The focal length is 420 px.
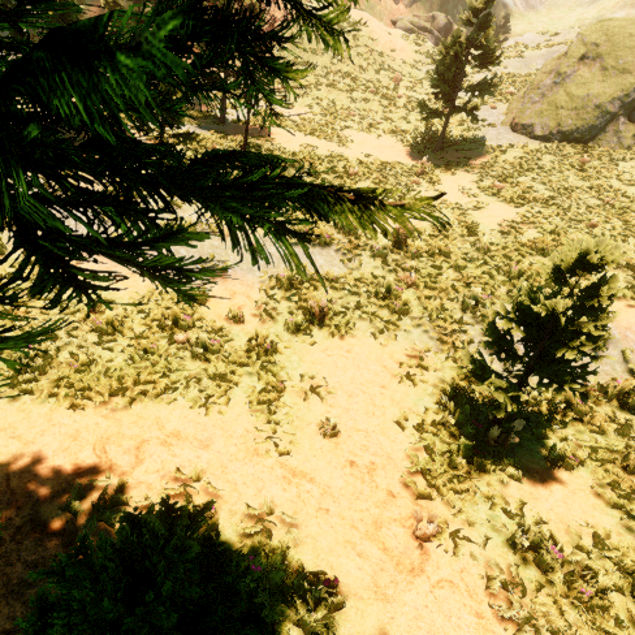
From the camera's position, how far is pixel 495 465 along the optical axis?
22.9ft

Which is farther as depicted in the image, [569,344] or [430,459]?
[430,459]

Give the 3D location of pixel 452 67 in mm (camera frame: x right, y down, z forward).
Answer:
(5815, -10936, 19244)

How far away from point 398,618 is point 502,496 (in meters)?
2.61

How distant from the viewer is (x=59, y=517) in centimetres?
509

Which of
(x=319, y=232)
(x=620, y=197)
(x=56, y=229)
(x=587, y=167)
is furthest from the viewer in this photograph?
(x=587, y=167)

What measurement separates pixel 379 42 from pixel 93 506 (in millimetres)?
30633

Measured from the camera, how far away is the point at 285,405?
753 cm

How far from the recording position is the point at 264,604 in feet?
15.5

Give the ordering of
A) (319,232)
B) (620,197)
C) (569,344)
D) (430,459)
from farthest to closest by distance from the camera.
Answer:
(620,197) > (319,232) > (430,459) > (569,344)

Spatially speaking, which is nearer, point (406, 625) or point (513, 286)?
point (406, 625)

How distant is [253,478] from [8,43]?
562 centimetres

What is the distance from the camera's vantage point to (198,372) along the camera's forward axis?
312 inches

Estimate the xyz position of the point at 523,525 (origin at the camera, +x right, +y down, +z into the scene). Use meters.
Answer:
(2.84, 2.89, 5.90)

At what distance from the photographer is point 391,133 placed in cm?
2227

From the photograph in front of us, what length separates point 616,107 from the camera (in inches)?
745

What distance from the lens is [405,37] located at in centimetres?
2888

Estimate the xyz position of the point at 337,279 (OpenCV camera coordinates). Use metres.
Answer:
(0.48, -0.97, 10.92)

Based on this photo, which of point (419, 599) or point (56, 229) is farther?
point (419, 599)

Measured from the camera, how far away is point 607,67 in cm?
1940

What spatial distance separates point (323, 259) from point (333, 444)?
5871 millimetres

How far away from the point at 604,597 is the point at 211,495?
5.21 m

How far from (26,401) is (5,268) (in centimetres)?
432
